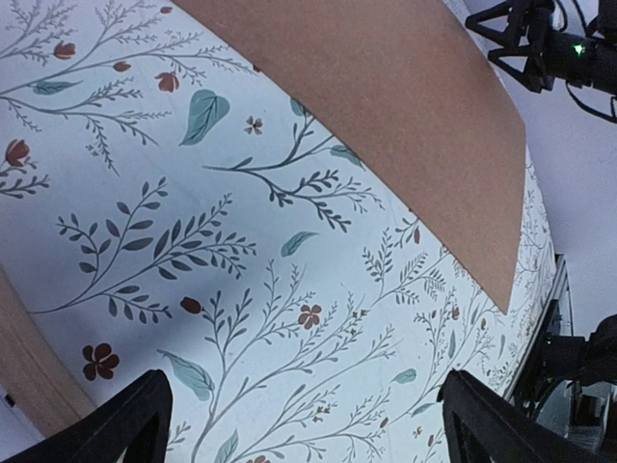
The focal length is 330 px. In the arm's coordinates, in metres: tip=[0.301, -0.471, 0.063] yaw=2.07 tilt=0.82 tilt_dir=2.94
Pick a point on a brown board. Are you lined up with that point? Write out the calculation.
Brown board: at (385, 106)
Going straight down, the gripper lands at: (234, 355)
Offset right in the image ≈ 0.105 m
Offset up in the image ≈ 0.153 m
Image right, in the arm's axes = (cos(yaw), sin(yaw)) = (cos(2.07), sin(2.07)) = (-0.479, 0.878)
Image up, in the arm's axes = (-sin(yaw), cos(yaw)) = (-0.878, -0.479)
Move = offset right * image right + offset up * image up = 0.105 * (-0.479, 0.878) + 0.153 * (-0.878, -0.479) = (-0.185, 0.019) m
Target = tip + move = (0.301, -0.471) + (-0.185, 0.019) = (0.116, -0.452) m
Distance to move = sqrt((-0.185)^2 + 0.019^2) = 0.186 m
Lined up (within 0.02 m)? 0.186 >= 0.02, so no
